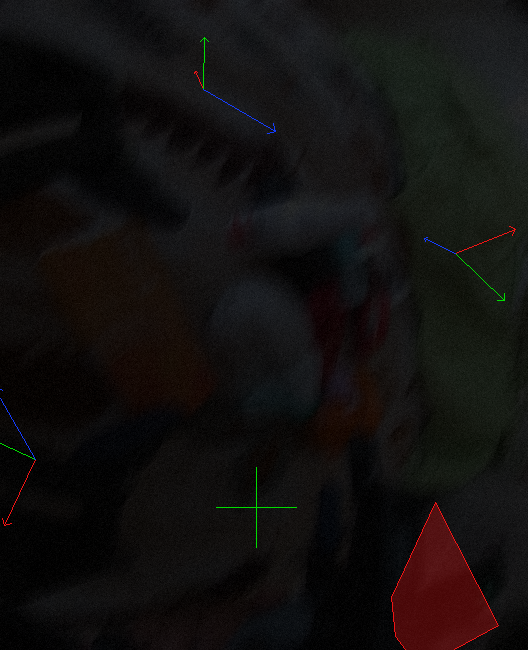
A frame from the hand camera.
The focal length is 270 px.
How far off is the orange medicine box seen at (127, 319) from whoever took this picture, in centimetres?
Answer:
About 10.2 cm
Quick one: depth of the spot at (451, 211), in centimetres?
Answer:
About 31.3 cm
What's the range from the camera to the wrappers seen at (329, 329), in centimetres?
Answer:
About 18.3 cm
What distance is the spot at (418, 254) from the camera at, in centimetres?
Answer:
About 38.4 cm
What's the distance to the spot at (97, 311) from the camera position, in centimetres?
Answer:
About 9.3 cm
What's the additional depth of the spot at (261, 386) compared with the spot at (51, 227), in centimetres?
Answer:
About 6.6 cm
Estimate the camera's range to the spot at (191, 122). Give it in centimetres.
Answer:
About 13.7 cm
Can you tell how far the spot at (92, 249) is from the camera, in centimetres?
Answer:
About 8.8 cm
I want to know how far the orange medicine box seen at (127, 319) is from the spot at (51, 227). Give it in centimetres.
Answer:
About 6.3 cm
